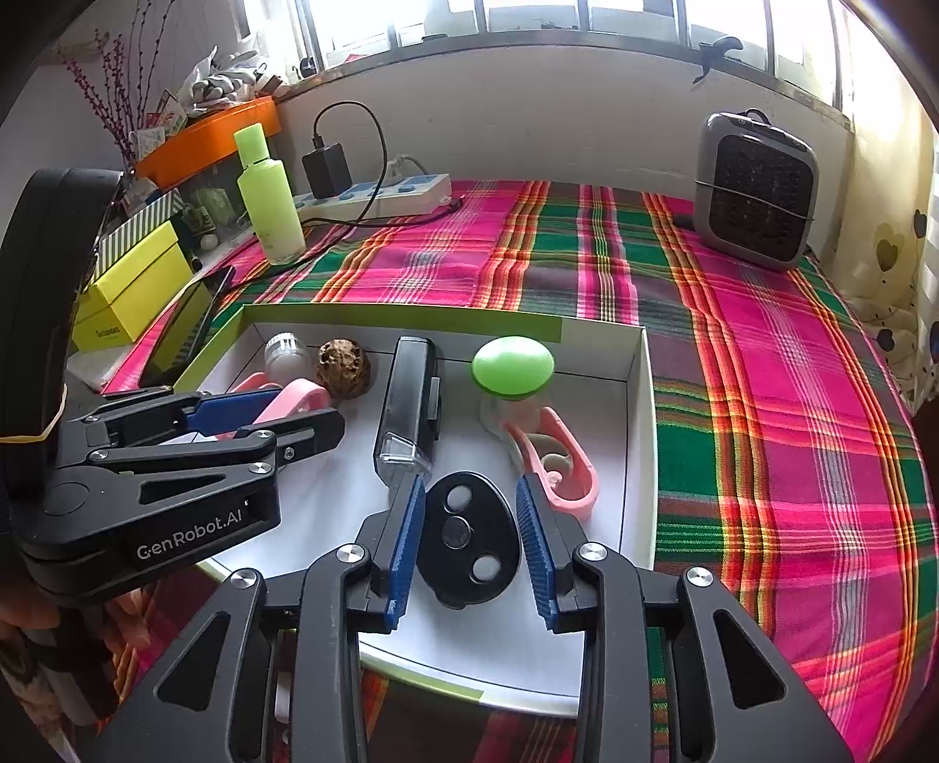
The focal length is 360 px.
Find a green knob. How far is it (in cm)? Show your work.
Pixel: (510, 367)
Edge pixels: (471, 368), (553, 368)
Size in pixels = 553 - 471 = 82 px
Actual size ~ 3.3 cm
Distance = focal length * actual size / size in pixels = 360 * 3.3 / 82 = 14.5 cm
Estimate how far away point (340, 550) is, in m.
0.08
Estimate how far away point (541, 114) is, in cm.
38.3
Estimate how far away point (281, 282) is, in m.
0.30
